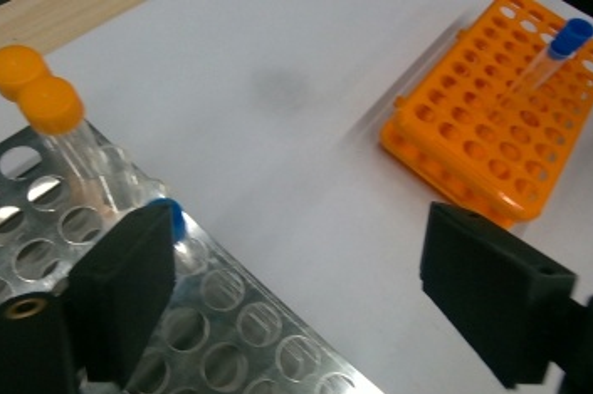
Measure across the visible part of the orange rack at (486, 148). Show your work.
Physical size ≈ 12.7 cm
Edge pixels: (431, 70), (574, 142)
Apparent size = √((574 - 431)² + (142 - 70)²) = 160 px
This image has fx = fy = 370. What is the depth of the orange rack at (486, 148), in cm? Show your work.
Depth = focal length × physical size / apparent size = 370 × 12.7 / 160 = 29.4 cm
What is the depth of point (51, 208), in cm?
17.4
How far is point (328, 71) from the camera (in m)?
0.343
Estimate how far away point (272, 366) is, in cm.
16.1
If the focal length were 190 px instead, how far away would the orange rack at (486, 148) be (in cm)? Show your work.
Depth = focal length × physical size / apparent size = 190 × 12.7 / 160 = 15.1 cm
